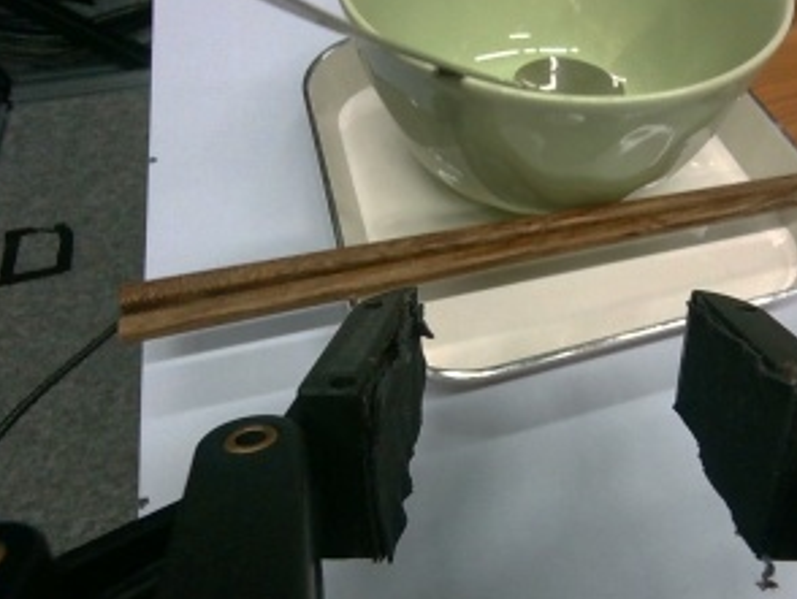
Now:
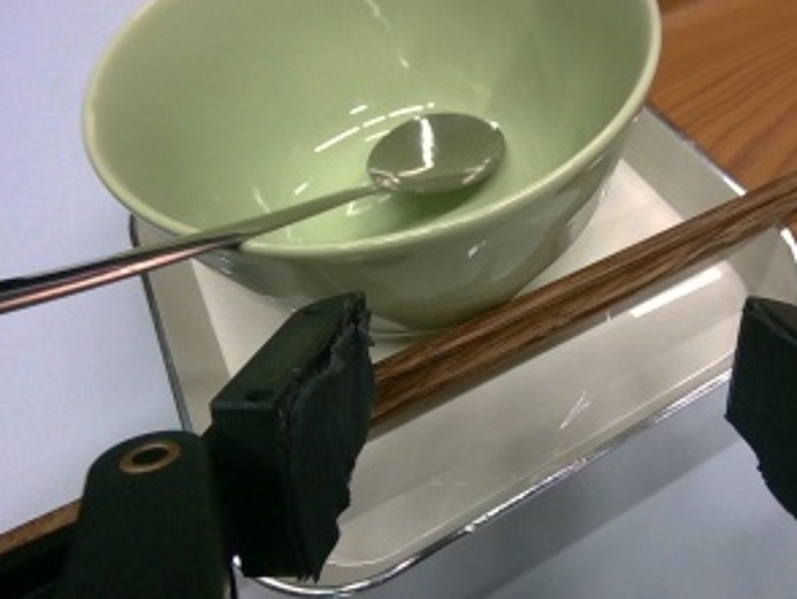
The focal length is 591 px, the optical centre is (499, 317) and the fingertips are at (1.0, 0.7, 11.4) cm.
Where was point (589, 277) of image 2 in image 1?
[683, 200]
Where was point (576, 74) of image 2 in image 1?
[701, 49]
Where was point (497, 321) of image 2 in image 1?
[603, 214]
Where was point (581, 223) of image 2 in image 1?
[683, 159]
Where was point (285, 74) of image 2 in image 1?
out of view
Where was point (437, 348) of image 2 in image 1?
[554, 221]
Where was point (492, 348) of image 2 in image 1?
[598, 231]
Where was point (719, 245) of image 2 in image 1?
[789, 202]
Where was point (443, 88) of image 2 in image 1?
[584, 39]
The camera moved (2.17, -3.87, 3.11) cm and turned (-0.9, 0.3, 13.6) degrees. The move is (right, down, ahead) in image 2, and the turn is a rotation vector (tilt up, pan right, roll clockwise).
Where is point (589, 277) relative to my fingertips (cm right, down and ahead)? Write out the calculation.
Match in image 1: (683, 200)
Lens distortion: small
Without the rotation = (683, 200) rotated by (0.9, -0.3, -13.6) degrees = (647, 151)
Disparity in y = 151 - 277 = -126 px
Pixels from centre = 151 - 317 = -166 px
Depth = (focal length * move down - pixels from centre * move ahead) / disparity = (591 * (-3.87) - (-166) * 3.11) / (-126) = (-2287.17 - (-516.26)) / (-126) = -1770.91 / (-126) = 14.1 cm
Right of the camera = (x - centre x) * depth / focal length = (589 - 499) * 14.1 / 591 = 2.1 cm
Down from the camera = (y - centre y) * depth / focal length = (277 - 317) * 14.1 / 591 = -1.0 cm
From the fingertips = (right, down, depth) - fingertips = (2.1, -1.0, 14.1) - (1.0, 0.7, 11.4) = (1.1, -1.7, 2.7) cm
Between the fingers? no
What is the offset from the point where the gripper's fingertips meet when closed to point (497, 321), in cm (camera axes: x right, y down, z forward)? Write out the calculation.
Match in image 1: (603, 214)
Lens distortion: small
Without the rotation = (603, 214) rotated by (0.9, -0.3, -13.6) degrees = (572, 183)
Disparity in y = 183 - 321 = -138 px
Pixels from centre = 183 - 317 = -134 px
Depth = (focal length * move down - pixels from centre * move ahead) / disparity = (591 * (-3.87) - (-134) * 3.11) / (-138) = (-2287.17 - (-416.74)) / (-138) = -1870.43 / (-138) = 13.6 cm
Right of the camera = (x - centre x) * depth / focal length = (497 - 499) * 13.6 / 591 = 0.0 cm
Down from the camera = (y - centre y) * depth / focal length = (321 - 317) * 13.6 / 591 = 0.1 cm
From the fingertips = (right, down, depth) - fingertips = (0.0, 0.1, 13.6) - (1.0, 0.7, 11.4) = (-1.0, -0.6, 2.2) cm
Between the fingers? no
